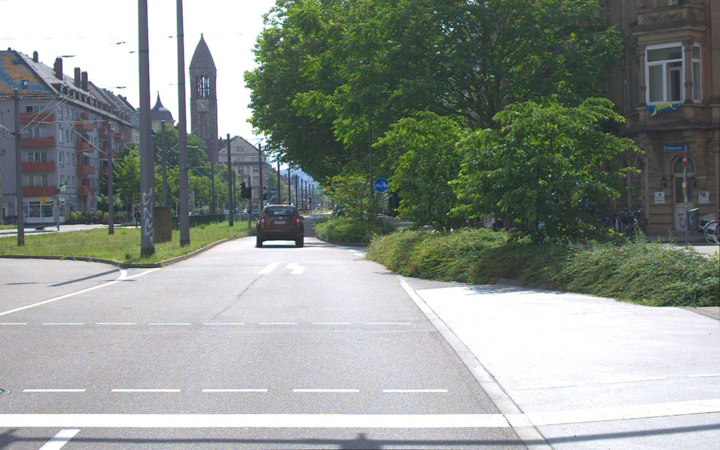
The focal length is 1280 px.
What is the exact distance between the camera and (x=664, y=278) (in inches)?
687

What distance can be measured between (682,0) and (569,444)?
1830 inches

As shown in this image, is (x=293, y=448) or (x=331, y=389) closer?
(x=293, y=448)

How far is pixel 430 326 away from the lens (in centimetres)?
1581

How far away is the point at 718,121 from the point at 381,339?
39.1 m

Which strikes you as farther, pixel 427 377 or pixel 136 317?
pixel 136 317

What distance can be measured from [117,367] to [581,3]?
141ft

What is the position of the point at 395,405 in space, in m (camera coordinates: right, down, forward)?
(0.28, 1.36, 9.47)

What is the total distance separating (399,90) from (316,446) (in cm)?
4455

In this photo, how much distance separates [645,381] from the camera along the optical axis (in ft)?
33.8

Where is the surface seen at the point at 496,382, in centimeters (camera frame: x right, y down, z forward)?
(116, 134, 1073)

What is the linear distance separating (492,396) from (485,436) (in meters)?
1.63

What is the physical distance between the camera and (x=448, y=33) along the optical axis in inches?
2098

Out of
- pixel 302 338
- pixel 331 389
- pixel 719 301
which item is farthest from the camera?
pixel 719 301

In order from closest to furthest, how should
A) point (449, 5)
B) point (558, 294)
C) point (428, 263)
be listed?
point (558, 294) → point (428, 263) → point (449, 5)

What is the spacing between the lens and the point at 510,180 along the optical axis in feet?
75.1

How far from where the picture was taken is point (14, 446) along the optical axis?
7972mm

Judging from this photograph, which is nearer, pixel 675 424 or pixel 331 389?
pixel 675 424

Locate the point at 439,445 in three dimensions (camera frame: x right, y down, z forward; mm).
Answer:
(510, 1392, 7995)

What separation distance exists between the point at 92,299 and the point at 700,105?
34.8 meters

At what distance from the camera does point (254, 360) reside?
12154 mm

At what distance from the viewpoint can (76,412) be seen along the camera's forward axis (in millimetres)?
9133

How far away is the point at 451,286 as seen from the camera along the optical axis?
76.9 ft
